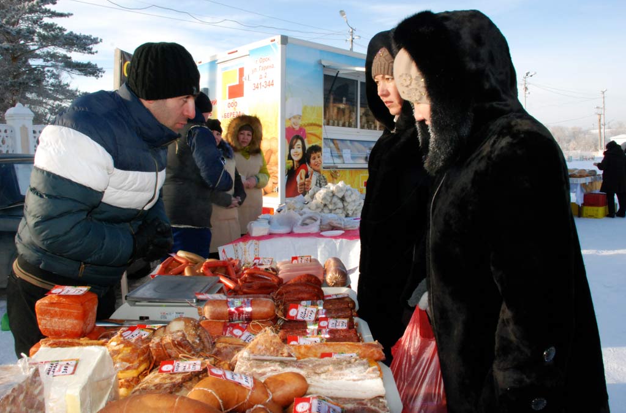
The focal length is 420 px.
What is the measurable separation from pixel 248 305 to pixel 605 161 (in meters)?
13.1

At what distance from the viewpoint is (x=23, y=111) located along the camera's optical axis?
11.6 meters

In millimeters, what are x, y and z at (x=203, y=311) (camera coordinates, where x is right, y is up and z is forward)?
(-483, -463, 1873)

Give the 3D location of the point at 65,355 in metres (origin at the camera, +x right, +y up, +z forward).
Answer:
(-0.68, -0.41, 1.16)

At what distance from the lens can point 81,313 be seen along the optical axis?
62.8 inches

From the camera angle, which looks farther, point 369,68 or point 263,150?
point 263,150

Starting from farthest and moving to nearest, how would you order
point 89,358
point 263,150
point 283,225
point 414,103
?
point 263,150, point 283,225, point 414,103, point 89,358

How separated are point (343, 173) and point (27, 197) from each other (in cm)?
713

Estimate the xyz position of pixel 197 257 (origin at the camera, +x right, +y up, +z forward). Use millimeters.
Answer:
(-749, -327, 2752)

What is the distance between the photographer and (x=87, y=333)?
167 cm

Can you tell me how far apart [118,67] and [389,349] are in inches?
169

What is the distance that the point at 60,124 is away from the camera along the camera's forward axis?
1.77m

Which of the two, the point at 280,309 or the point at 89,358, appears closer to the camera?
the point at 89,358

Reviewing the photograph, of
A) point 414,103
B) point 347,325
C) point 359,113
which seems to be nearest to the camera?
point 414,103

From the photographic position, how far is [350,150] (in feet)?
29.3

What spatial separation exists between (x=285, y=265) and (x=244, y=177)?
127 inches

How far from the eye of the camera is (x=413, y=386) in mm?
1931

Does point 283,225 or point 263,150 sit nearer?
point 283,225

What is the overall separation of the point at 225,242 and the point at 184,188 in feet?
3.32

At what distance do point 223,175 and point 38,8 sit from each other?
2467 centimetres

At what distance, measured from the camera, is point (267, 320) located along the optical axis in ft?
6.27

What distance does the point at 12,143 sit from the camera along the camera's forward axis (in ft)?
37.5

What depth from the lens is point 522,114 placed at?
4.00 feet
